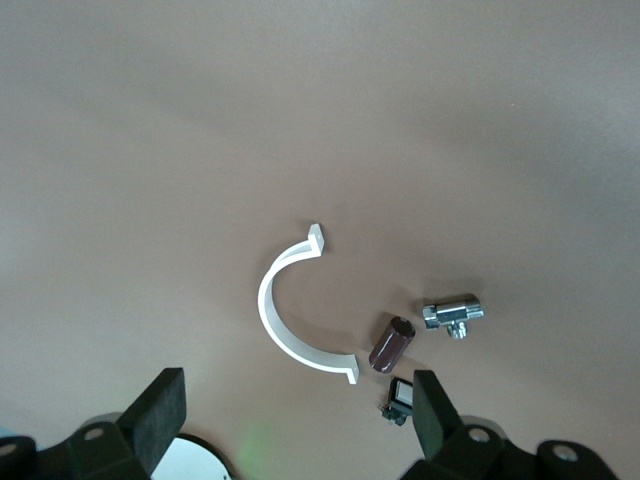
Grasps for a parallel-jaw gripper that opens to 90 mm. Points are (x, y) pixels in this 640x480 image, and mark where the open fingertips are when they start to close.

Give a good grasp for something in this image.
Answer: [[253, 300], [284, 298]]

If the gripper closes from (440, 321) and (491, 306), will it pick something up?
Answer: No

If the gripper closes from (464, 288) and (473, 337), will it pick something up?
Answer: Yes

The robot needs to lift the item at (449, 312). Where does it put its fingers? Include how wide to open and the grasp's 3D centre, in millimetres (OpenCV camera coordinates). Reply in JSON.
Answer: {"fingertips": [[443, 338], [456, 288]], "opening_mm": 66, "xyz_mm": [133, 73, 407]}

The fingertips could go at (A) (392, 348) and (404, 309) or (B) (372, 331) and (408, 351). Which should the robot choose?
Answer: B

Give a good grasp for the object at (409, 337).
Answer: [[372, 331], [410, 349]]

